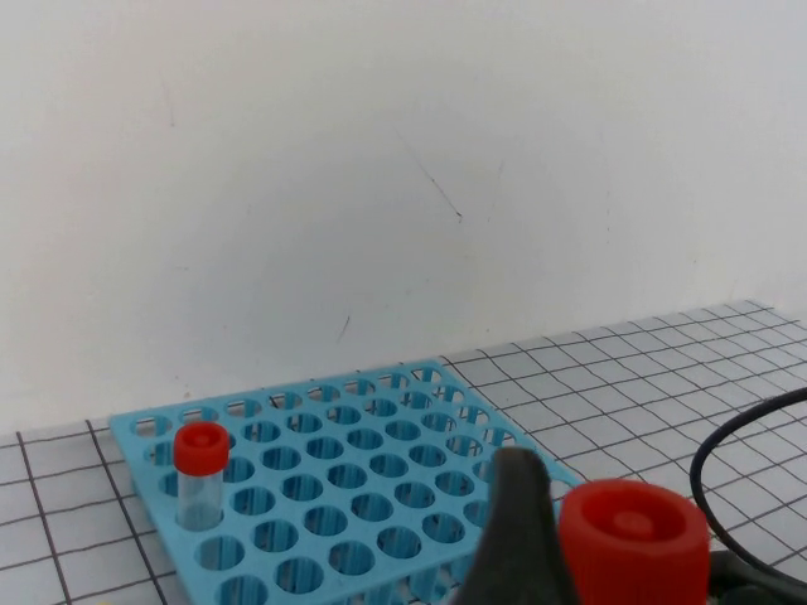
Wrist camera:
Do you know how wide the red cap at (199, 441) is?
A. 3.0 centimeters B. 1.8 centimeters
A.
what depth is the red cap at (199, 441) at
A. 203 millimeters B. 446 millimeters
B.
